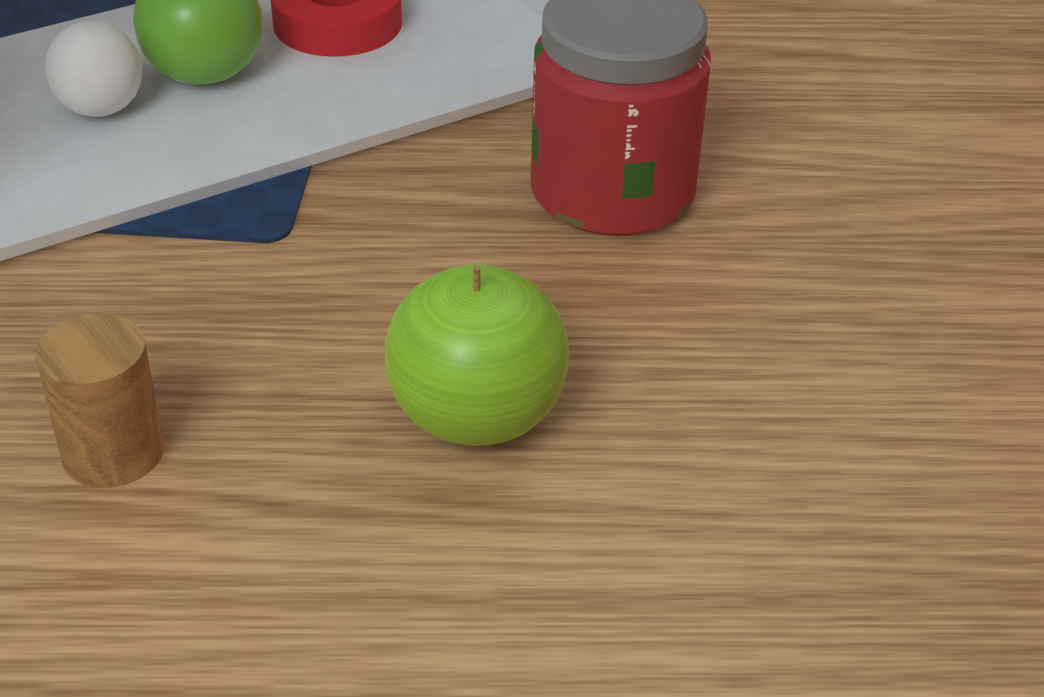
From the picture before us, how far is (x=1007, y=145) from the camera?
780mm

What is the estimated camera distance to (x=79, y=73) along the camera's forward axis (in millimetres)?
735

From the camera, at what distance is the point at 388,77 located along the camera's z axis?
2.625 feet

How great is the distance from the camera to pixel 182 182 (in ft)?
2.386

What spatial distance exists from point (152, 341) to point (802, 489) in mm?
277

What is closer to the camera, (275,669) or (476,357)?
(275,669)

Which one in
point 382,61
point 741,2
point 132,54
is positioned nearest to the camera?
point 132,54

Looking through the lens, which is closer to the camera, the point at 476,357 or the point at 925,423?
the point at 476,357

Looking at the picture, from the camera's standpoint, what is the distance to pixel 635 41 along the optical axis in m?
0.661

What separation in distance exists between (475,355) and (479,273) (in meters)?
0.031

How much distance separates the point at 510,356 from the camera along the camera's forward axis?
1.873ft

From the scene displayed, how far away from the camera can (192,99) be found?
78.1 cm

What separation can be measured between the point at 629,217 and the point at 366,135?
0.144 metres

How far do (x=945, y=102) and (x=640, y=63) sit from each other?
0.231 metres

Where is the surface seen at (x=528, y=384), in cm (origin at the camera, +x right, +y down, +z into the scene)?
(0.3, 1.3, 57.6)

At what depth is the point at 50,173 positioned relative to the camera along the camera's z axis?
0.730m

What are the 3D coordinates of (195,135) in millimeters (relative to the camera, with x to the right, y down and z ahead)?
(-159, -104, 757)
